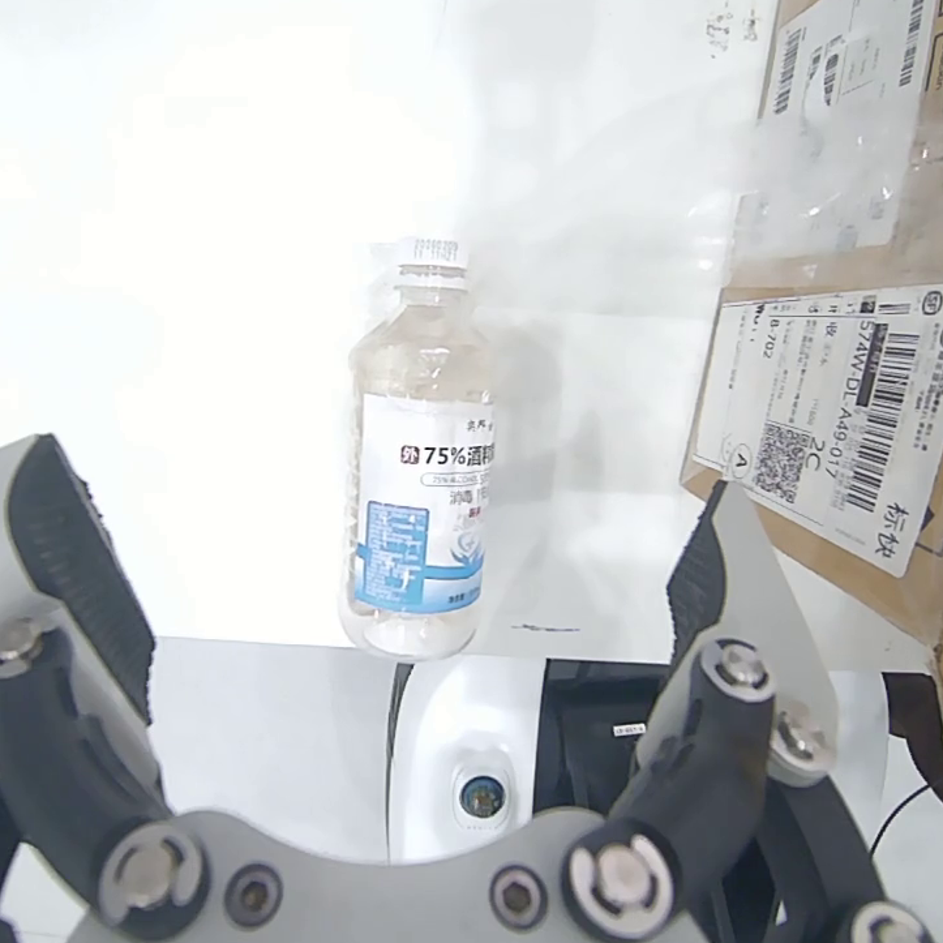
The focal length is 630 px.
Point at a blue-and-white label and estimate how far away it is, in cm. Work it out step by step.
Location: (423, 481)
Endpoints: (417, 612), (430, 402)
Size in the image = √((430 - 417)² + (612 - 402)²) = 210 px
Actual size ≈ 8.8 cm
Distance = focal length × actual size / size in the image = 630 × 8.8 / 210 = 26.4 cm
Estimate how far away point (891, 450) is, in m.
0.172
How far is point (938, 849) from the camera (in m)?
1.140
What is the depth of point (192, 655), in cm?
102.9
